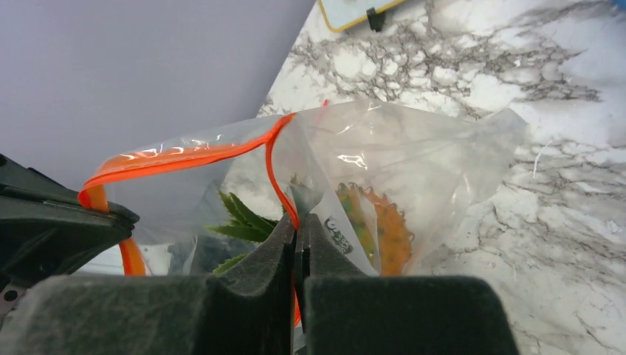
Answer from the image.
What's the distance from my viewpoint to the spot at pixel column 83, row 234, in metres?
0.162 m

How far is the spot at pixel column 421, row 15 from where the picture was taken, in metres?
0.464 m

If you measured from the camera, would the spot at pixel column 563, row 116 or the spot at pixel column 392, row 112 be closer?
The spot at pixel column 563, row 116

